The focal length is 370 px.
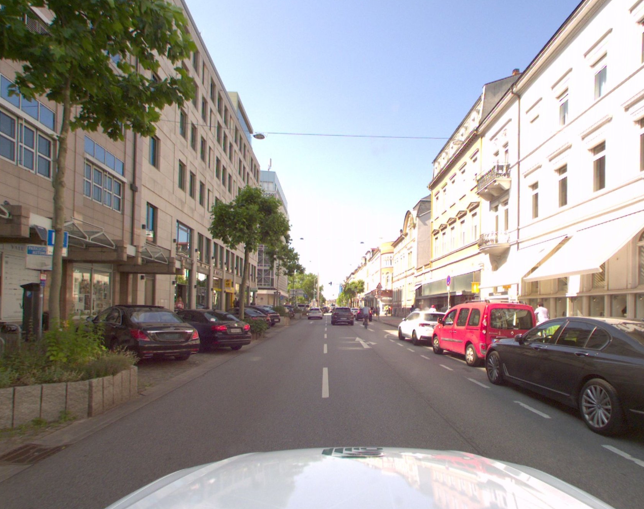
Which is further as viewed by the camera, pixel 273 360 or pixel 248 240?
pixel 248 240

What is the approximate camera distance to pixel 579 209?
16384 millimetres

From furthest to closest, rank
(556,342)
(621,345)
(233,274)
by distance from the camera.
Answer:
1. (233,274)
2. (556,342)
3. (621,345)

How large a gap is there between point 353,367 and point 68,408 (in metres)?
5.77

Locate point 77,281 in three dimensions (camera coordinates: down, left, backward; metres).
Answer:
(1.53, 12.70, -20.34)

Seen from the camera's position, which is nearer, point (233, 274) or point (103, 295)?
point (103, 295)

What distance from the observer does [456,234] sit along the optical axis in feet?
107

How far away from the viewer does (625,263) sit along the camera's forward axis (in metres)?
13.4

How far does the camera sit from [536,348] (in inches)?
229

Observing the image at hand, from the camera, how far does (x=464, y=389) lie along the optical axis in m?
6.54

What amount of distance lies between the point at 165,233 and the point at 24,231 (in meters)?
17.8

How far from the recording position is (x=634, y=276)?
1301cm

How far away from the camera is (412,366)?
9081 mm

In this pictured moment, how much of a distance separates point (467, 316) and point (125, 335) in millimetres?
8946

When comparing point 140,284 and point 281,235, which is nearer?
point 281,235

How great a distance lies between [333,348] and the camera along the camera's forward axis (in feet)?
43.9

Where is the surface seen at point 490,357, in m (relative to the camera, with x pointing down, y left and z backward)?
(2.15, -3.59, -7.46)

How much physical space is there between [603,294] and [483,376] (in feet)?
34.5

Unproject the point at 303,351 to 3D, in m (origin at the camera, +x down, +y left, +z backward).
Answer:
(3.32, 0.64, -12.62)

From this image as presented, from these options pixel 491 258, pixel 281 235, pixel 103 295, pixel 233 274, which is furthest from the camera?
pixel 233 274

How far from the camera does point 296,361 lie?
1022 cm

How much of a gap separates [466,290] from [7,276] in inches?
1065

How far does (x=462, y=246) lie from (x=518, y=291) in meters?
10.9
